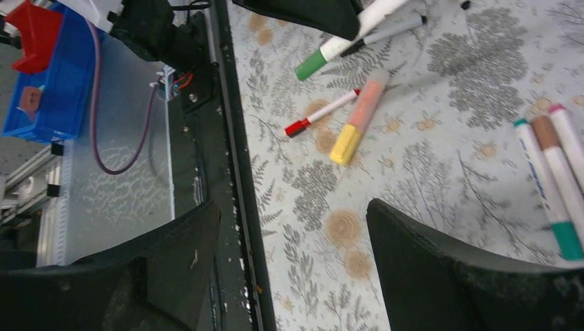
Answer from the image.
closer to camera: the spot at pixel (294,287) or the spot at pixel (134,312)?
The spot at pixel (134,312).

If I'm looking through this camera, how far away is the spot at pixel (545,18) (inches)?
11.1 inches.

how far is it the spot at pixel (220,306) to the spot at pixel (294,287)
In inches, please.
4.6 inches.

